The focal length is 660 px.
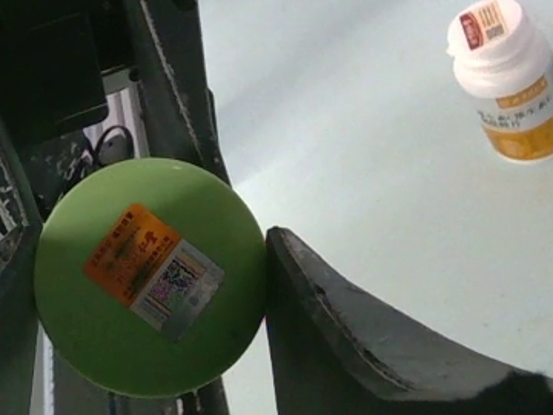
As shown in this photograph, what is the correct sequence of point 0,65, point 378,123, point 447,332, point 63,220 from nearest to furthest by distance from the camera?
point 63,220 < point 0,65 < point 447,332 < point 378,123

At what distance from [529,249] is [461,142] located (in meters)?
0.093

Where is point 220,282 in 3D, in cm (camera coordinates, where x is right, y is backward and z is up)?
(-1.2, -13.6, -1.5)

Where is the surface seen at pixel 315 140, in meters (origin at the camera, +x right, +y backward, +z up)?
(0.029, -0.540, 0.054)

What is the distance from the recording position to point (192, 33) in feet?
0.614

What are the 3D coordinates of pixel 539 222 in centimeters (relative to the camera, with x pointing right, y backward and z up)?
(15.1, -41.9, -0.7)

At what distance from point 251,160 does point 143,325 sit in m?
0.438

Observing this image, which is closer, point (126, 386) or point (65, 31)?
point (126, 386)

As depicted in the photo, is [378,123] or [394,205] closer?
[394,205]

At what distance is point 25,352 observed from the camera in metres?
0.111

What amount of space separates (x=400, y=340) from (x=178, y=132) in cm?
12.0

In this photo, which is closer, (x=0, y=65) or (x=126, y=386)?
(x=126, y=386)

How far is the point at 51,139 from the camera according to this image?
0.761ft

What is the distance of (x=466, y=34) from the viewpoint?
1.231 feet

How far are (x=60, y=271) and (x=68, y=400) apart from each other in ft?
1.431

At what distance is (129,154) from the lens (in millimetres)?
633

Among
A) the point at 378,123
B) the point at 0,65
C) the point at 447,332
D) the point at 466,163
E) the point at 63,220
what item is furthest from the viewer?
the point at 378,123

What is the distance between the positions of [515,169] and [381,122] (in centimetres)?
10.9

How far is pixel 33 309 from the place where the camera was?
110 mm

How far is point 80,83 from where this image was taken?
0.712 feet

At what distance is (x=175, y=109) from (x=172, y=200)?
0.202ft

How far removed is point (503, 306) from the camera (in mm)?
404

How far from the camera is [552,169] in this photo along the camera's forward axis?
0.432 meters
